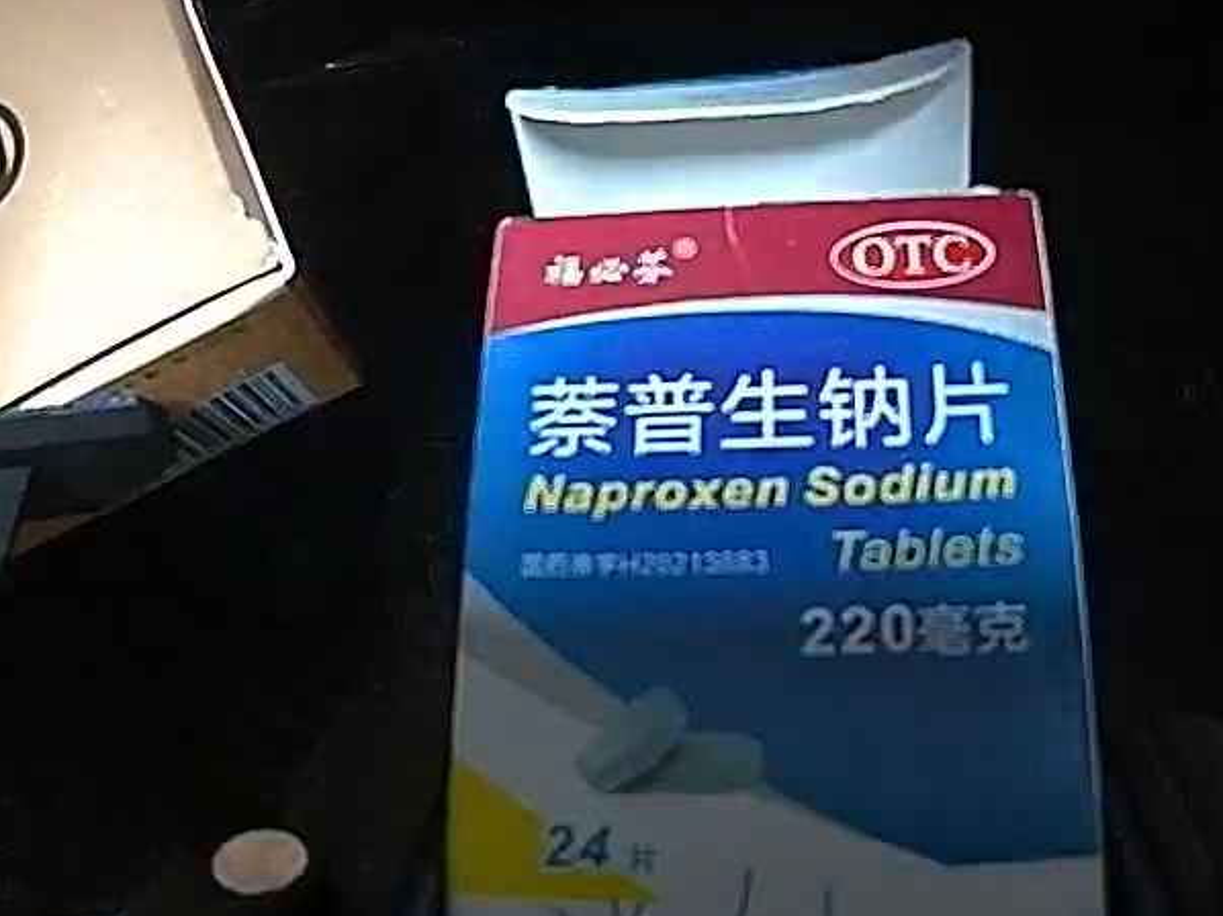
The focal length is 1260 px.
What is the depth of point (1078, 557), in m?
0.090
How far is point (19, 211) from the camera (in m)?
0.115
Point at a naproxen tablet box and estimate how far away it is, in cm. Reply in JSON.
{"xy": [774, 749], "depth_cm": 8.4}
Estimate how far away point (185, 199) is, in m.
0.117
